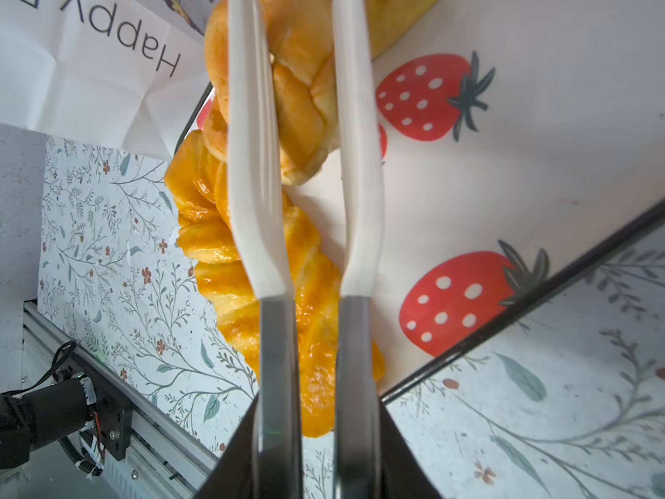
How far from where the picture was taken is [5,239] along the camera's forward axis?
18.93 inches

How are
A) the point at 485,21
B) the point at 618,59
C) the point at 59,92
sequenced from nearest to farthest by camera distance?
the point at 618,59 → the point at 485,21 → the point at 59,92

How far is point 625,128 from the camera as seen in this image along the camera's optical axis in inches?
5.05

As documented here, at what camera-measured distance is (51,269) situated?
44.9 centimetres

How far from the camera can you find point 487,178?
15.3 centimetres

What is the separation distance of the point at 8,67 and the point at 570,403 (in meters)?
0.36

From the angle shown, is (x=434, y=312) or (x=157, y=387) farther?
(x=157, y=387)

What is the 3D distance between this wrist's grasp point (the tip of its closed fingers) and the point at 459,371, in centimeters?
10.5

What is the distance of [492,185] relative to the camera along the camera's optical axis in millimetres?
152

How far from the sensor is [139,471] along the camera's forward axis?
12.46 inches

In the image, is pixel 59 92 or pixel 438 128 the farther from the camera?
pixel 59 92

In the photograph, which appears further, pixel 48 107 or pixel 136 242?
pixel 136 242

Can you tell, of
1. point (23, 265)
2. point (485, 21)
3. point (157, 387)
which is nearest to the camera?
point (485, 21)

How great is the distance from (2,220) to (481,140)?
2.476 feet

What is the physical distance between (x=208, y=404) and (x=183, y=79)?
279 mm

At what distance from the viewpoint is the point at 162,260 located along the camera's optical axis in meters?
0.30

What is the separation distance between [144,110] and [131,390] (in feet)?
1.00

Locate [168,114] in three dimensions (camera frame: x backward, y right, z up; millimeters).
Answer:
(-244, -151, 115)

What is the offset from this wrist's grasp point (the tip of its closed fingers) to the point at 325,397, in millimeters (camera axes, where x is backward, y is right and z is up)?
(-58, 2, -27)

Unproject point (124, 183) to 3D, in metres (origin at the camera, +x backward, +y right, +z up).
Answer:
(-0.333, -0.261, 0.078)

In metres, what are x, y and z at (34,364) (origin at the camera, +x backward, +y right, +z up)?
(-0.478, -0.540, -0.194)

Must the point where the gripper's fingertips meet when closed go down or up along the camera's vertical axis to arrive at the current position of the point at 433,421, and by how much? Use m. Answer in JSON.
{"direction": "down", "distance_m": 0.047}

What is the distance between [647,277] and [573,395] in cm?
5.9

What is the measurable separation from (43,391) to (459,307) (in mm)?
475

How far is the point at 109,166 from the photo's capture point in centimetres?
35.3

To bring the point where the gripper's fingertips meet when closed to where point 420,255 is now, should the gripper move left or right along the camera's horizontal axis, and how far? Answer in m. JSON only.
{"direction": "right", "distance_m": 0.058}

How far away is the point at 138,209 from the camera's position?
32.0cm
